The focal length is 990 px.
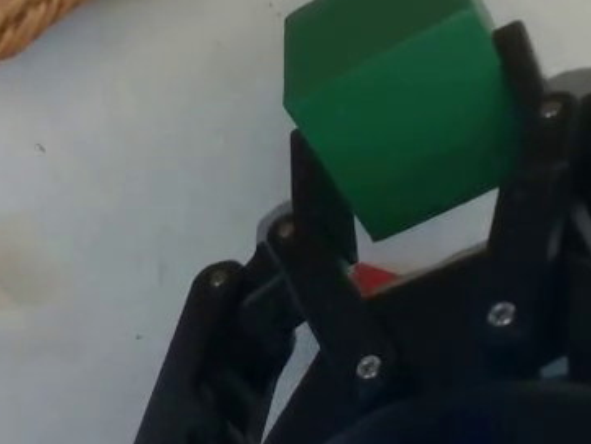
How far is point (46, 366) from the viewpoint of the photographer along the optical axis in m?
0.517

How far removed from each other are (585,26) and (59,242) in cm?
25.6

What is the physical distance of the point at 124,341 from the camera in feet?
1.655

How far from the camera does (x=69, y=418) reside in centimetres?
53.5

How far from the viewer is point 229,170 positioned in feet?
1.476

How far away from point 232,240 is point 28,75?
4.64 inches

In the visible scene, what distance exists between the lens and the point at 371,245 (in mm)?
464

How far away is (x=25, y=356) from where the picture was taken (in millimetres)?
515

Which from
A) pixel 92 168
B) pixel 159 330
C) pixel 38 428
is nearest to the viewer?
pixel 92 168

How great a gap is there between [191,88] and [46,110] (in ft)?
0.219

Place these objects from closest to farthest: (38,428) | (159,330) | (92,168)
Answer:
(92,168)
(159,330)
(38,428)

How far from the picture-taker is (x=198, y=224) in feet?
1.528

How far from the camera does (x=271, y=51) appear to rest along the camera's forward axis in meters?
0.420

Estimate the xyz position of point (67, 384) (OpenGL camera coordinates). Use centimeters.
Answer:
(-12.0, -8.6, -52.2)

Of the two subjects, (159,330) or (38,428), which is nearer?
(159,330)

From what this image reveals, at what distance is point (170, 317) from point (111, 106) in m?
0.115

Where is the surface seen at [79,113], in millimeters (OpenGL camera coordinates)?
(-96, 48, -441)

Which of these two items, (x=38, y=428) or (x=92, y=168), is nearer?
(x=92, y=168)

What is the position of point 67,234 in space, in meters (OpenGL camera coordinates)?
(-0.109, -0.006, -0.474)

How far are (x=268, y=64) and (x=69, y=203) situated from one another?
11.9cm

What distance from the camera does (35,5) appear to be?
1.140 feet

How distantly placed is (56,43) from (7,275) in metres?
0.127
